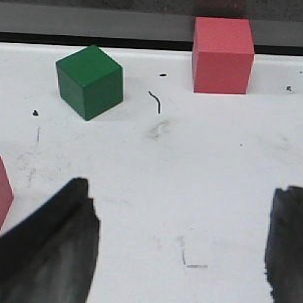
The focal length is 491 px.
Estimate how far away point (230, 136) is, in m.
0.505
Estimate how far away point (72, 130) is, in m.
0.492
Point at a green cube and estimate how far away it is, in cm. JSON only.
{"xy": [88, 81], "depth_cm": 47.3}
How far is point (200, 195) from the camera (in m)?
0.452
